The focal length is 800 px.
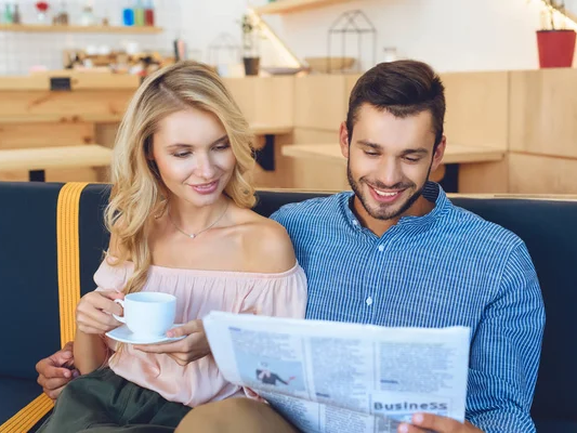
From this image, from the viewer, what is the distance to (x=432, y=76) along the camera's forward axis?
143 cm

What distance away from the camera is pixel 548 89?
277 centimetres

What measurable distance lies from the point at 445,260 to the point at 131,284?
1.92ft

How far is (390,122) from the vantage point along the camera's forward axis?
1365 millimetres

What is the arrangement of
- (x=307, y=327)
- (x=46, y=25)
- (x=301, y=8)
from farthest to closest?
1. (x=46, y=25)
2. (x=301, y=8)
3. (x=307, y=327)

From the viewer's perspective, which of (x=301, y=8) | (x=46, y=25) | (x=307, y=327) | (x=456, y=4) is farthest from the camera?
(x=46, y=25)

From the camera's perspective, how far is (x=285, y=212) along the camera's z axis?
162 centimetres

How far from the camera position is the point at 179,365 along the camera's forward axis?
4.80 feet

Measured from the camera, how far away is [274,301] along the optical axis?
1471 mm

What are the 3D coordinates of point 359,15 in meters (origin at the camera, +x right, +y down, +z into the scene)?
(0.43, -1.21, 4.81)

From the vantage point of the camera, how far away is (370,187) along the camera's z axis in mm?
1404

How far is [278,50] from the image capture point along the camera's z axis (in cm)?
600

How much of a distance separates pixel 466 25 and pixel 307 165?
1154mm

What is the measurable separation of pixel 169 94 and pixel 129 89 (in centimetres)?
292

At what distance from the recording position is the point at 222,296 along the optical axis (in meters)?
1.50

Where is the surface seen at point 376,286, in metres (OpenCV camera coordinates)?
(0.16, 0.13, 1.43)

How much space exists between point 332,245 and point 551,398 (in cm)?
52

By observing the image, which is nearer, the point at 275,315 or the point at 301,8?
the point at 275,315

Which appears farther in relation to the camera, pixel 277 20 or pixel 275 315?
pixel 277 20

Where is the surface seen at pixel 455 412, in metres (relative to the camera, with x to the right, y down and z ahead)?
(0.23, 0.27, 1.10)

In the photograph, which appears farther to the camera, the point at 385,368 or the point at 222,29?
the point at 222,29

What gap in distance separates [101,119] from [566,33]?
245cm

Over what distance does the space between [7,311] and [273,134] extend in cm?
331
